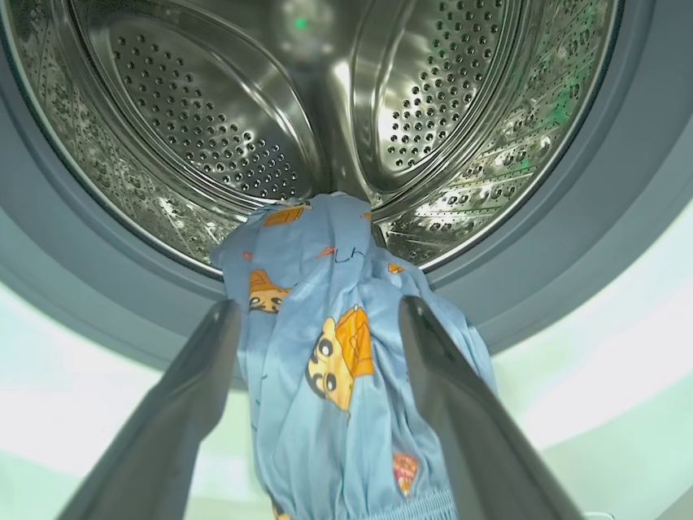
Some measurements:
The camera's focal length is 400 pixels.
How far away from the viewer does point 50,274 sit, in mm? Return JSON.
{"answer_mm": 149}
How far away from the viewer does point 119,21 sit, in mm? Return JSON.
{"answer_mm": 353}
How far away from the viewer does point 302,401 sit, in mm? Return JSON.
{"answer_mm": 171}
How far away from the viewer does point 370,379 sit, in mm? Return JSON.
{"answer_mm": 176}
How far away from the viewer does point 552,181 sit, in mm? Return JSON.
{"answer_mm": 209}
